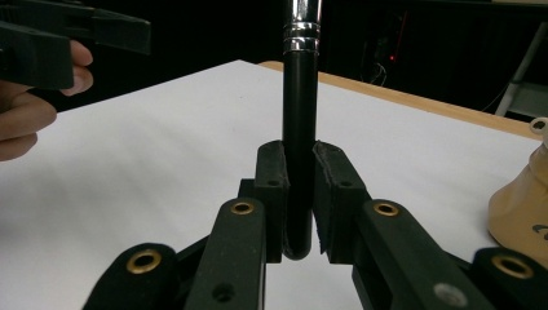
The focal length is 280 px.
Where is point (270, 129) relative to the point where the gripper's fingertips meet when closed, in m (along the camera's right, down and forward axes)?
(-0.012, -0.038, 0.244)

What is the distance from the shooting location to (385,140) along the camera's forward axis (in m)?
0.327

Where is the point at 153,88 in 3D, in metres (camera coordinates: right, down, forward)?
(-0.208, -0.115, 0.485)

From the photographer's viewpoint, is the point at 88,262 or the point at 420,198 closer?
the point at 88,262

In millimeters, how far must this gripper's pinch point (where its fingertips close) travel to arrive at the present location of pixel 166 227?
158

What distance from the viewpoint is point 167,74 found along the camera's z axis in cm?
116.9

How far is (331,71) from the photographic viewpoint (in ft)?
4.920

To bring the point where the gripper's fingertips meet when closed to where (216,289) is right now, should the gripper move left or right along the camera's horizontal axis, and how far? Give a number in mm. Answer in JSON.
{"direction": "left", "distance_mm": 17}

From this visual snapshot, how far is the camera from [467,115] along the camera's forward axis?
1.371ft

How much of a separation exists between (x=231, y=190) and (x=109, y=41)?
0.507 feet

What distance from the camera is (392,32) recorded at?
1818 millimetres

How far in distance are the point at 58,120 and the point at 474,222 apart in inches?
19.61

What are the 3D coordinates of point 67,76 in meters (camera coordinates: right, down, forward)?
(-0.089, -0.034, 0.121)

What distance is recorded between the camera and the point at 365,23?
1434 millimetres

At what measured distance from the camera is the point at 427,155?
300 mm

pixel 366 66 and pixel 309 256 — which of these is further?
pixel 366 66

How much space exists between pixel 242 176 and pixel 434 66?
1615mm

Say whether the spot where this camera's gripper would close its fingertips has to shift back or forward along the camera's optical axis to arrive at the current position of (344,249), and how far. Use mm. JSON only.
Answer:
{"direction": "back", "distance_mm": 38}

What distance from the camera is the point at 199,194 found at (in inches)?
10.18

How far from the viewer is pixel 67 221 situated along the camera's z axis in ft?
0.768

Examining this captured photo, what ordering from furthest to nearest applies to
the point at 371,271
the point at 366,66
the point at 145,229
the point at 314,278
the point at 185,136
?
the point at 366,66, the point at 185,136, the point at 145,229, the point at 314,278, the point at 371,271

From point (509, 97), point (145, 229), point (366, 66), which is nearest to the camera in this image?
point (145, 229)

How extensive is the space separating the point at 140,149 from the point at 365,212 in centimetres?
31.6

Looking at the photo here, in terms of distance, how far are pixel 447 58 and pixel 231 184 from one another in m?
1.576

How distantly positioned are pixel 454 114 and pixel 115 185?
46.1cm

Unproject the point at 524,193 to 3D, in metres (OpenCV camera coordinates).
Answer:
(0.160, 0.025, 0.178)
